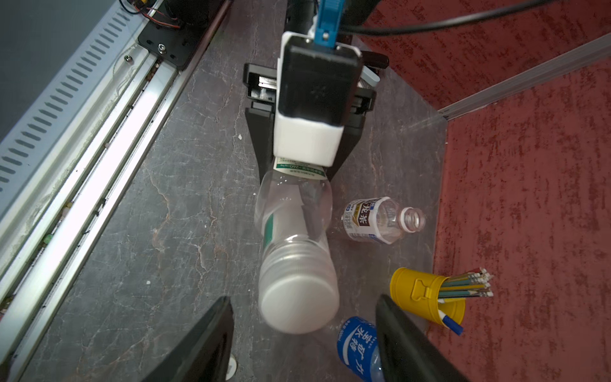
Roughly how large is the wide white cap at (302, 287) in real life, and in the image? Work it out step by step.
Real size ≈ 3.7 cm
Edge pixels: (259, 287), (337, 287)
Size in the image = 337 - 259 = 78 px
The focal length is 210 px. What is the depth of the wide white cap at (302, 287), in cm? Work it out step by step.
Depth = focal length * real size / size in the image = 210 * 3.7 / 78 = 10.0 cm
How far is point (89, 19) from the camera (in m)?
0.315
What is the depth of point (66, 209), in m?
0.283
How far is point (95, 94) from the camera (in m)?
0.308
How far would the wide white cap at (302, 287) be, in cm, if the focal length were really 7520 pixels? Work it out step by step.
Depth = focal length * real size / size in the image = 7520 * 3.7 / 78 = 356.7 cm
